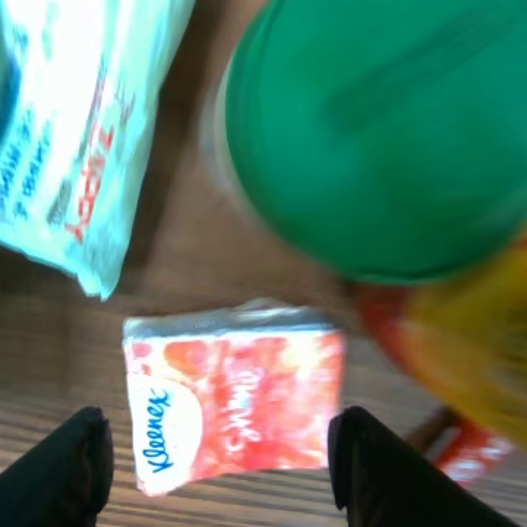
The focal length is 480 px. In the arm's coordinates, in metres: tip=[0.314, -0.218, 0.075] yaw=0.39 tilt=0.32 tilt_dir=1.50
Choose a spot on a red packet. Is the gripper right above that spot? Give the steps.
Red packet: pixel (233, 368)
Going straight down, the gripper lands at: (198, 346)
Gap right in the image ≈ 0.011 m
Gap up in the image ≈ -0.008 m
Image right, in the arm's axes = (cos(yaw), sin(yaw)) = (cos(0.39), sin(0.39)) = (0.925, 0.380)
Image up, in the arm's axes = (-sin(yaw), cos(yaw)) = (-0.380, 0.925)
Move = gap right · image right + gap up · image up = 0.011 · (0.925, 0.380) + (-0.008) · (-0.380, 0.925) = (0.013, -0.003) m
Goal = tip + move = (0.314, -0.218) + (0.013, -0.003) = (0.327, -0.221) m
Length of the move = √(0.013² + (-0.003)²) = 0.013 m
Lined up (within 0.02 m)? 0.013 < 0.02, so yes
